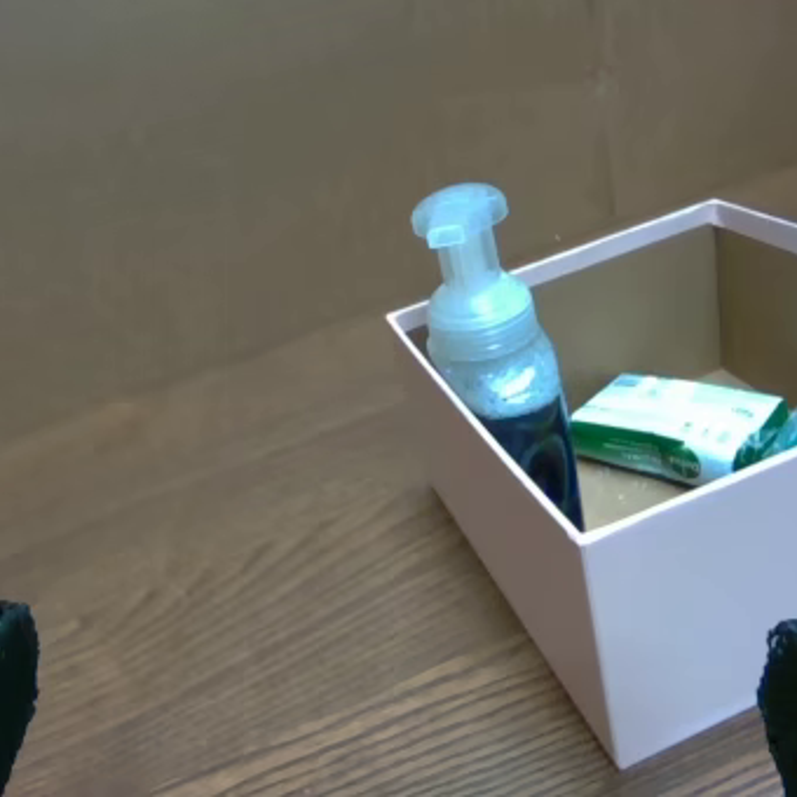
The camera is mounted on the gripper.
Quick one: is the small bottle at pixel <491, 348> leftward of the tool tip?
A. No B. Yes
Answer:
A
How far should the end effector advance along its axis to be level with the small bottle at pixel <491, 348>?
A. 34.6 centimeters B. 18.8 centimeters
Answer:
B
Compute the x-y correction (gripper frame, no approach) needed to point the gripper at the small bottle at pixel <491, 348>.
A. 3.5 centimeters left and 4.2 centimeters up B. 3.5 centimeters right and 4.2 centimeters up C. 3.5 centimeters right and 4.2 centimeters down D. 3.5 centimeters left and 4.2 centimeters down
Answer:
C
